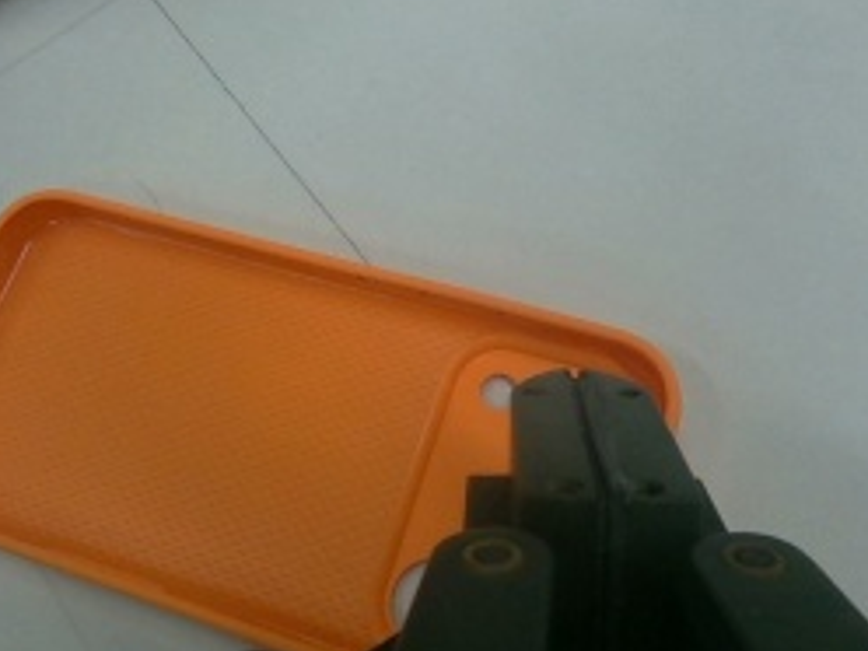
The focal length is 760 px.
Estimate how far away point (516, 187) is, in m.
0.172
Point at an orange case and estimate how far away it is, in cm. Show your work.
Position in the image: (201, 425)
Endpoints: (227, 629), (324, 257)
Span in pixels = √((324 − 227)² + (629 − 257)²) = 384 px
Physical span ≈ 7.7 cm
Distance from the camera = focal length × physical span / span in pixels = 760 × 7.7 / 384 = 15.2 cm
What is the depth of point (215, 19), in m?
0.189
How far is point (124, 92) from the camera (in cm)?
18.5
